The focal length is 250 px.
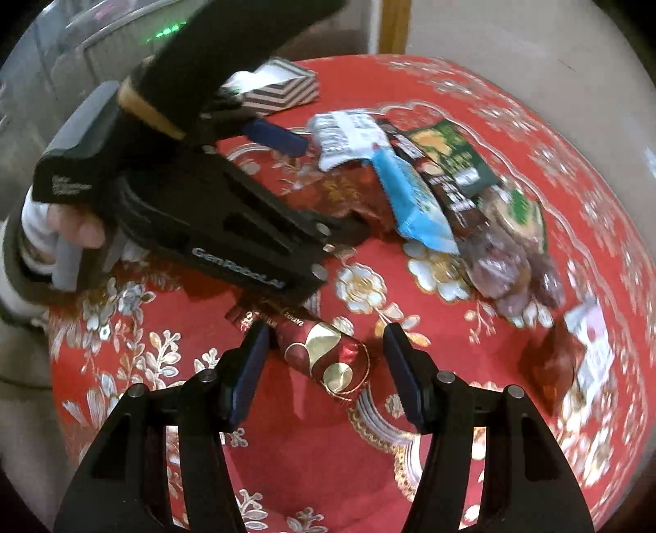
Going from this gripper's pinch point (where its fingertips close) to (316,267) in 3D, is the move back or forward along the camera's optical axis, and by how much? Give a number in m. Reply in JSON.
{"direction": "back", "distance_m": 0.031}

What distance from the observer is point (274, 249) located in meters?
0.092

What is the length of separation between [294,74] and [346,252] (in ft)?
0.846

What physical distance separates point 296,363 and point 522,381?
14.2 centimetres

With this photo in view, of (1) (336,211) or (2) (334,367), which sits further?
(1) (336,211)

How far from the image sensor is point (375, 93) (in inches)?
10.44

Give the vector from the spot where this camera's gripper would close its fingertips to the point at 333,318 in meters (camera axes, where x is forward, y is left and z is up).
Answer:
(0.007, -0.004, 0.009)

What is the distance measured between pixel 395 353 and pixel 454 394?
1.37 inches

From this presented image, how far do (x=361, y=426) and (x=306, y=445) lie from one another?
3.0 cm

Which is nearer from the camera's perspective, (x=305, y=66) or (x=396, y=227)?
(x=396, y=227)

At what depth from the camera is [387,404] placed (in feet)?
0.374

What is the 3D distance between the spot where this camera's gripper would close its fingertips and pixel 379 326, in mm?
29

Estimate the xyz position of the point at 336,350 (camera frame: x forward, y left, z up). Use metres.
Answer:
(0.115, -0.006, -0.039)

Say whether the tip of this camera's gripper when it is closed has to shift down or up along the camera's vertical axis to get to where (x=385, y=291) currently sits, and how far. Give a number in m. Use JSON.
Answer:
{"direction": "up", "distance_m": 0.023}

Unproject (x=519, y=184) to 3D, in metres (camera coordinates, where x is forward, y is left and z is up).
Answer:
(0.194, -0.202, 0.087)

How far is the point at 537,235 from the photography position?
0.138 metres

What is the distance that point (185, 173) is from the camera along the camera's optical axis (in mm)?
75

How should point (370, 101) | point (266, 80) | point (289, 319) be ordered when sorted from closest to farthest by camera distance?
point (289, 319), point (370, 101), point (266, 80)

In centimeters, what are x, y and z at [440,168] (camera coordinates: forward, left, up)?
(17.0, -8.9, 7.7)

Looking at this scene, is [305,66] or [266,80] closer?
[266,80]

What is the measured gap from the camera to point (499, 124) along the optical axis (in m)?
0.256

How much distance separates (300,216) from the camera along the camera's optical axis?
106 mm

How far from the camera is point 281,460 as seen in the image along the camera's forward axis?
10.0cm

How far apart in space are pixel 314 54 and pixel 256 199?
676 mm

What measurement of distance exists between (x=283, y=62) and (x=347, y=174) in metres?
0.251

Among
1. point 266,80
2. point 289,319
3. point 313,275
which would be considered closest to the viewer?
point 313,275

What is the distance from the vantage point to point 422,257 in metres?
0.153
